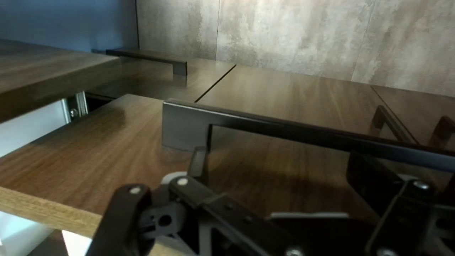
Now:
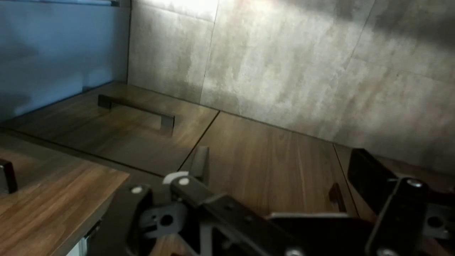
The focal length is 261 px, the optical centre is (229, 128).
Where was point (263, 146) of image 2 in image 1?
[289, 87]
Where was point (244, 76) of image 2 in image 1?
[260, 24]
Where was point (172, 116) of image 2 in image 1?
[184, 62]
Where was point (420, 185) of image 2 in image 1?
on the gripper
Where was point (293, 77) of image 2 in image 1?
[315, 16]
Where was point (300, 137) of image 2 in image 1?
[330, 81]
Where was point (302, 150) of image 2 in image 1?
[333, 90]
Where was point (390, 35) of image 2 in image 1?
out of view
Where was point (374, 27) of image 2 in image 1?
out of view
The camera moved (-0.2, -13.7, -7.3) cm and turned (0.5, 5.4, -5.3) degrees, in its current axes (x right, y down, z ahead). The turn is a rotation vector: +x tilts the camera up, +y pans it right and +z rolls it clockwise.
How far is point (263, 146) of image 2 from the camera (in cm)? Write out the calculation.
Same point in image 1: (289, 87)
Lens distortion: small
Without the rotation = (289, 87) rotated by (-0.5, -5.4, 5.3) degrees = (267, 95)
Shift in y = 95 − 146 = -51 px
Pixels from centre = 95 − 128 = -33 px
Depth = (focal length × move down − pixels from centre × move ahead) / shift = (261 × (-13.7) − (-33) × (-7.3)) / (-51) = (-3575.7 − 240.9) / (-51) = -3816.6 / (-51) = 74.8 cm
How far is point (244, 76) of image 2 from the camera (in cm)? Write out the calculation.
Same point in image 1: (260, 24)
Lens distortion: small
Without the rotation = (260, 24) rotated by (-0.5, -5.4, 5.3) degrees = (244, 30)
Shift in y = 30 − 76 = -46 px
Pixels from centre = 30 − 128 = -98 px
Depth = (focal length × move down − pixels from centre × move ahead) / shift = (261 × (-13.7) − (-98) × (-7.3)) / (-46) = (-3575.7 − 715.4) / (-46) = -4291.1 / (-46) = 93.3 cm
